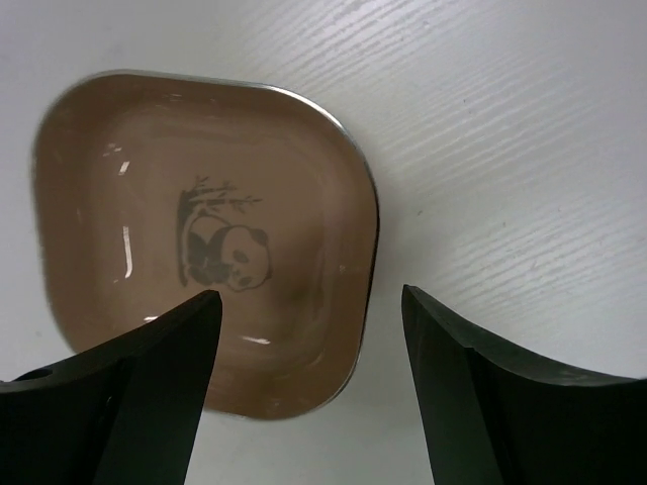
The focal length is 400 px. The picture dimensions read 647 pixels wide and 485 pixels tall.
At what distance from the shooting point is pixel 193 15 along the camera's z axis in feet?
0.557

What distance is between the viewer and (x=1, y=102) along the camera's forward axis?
0.196 metres

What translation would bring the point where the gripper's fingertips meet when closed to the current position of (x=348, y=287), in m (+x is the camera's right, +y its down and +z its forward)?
(0.015, 0.000, 0.031)

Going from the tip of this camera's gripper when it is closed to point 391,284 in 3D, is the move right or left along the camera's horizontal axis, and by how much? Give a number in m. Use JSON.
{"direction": "right", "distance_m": 0.037}

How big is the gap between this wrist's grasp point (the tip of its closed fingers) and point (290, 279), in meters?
0.047

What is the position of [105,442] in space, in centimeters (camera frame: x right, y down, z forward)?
(-4.0, 3.5, 7.1)

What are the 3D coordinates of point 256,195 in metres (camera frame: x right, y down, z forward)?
(-0.032, -0.023, 0.184)

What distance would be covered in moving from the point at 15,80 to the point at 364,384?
0.230 m

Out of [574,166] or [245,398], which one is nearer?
[574,166]

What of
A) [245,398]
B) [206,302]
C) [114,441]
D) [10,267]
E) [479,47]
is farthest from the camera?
[10,267]

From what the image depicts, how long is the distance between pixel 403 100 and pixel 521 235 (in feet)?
0.256

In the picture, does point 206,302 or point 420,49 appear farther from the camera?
point 420,49

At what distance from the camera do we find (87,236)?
0.608 feet

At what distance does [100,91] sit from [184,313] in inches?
3.95

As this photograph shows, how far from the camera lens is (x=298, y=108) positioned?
0.475ft

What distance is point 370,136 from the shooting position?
0.172 metres

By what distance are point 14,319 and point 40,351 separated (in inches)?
0.94

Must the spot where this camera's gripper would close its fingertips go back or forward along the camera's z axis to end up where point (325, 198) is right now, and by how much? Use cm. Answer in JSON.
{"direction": "forward", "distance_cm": 2.6}

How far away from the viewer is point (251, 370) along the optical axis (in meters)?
0.204

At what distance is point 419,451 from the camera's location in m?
0.216

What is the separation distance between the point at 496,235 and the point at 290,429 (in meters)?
0.153

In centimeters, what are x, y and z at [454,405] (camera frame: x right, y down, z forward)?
(2.9, 3.6, 9.0)

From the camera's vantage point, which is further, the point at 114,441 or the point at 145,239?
the point at 145,239

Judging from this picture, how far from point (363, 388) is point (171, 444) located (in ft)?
0.419

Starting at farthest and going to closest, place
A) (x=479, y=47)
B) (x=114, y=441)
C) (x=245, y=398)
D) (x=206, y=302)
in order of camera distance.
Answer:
(x=245, y=398) > (x=479, y=47) > (x=206, y=302) > (x=114, y=441)

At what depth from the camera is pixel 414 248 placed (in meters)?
0.184

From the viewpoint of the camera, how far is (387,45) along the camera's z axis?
0.529 feet
